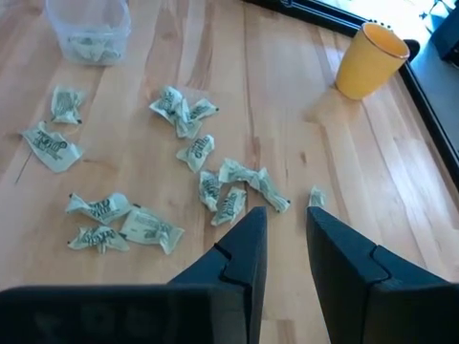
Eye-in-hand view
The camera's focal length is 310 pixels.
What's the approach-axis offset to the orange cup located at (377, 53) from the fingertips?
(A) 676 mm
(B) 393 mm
B

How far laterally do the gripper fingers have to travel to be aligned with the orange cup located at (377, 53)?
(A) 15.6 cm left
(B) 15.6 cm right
B

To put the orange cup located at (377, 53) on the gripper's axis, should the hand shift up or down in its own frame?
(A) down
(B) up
B

